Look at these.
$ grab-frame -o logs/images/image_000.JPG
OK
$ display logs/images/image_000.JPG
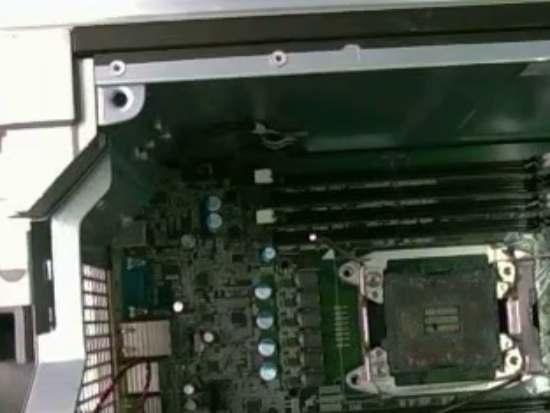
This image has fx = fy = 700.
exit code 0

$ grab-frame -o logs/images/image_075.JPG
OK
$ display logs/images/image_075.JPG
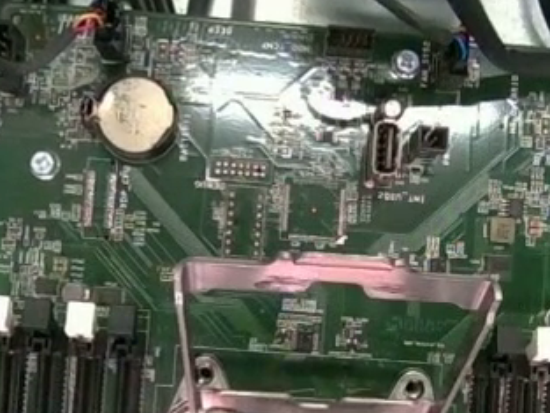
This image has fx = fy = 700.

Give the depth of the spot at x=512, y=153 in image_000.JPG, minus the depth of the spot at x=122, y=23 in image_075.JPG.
182mm

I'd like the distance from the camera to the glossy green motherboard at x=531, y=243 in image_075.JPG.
189mm

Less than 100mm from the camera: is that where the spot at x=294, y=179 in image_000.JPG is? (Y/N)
N

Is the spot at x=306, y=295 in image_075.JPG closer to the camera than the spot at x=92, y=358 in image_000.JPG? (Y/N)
Y

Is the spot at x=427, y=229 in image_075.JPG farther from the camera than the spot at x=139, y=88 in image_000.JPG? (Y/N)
N

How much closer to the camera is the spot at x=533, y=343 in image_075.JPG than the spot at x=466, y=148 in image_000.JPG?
202mm

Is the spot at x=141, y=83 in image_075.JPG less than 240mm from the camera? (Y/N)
Y

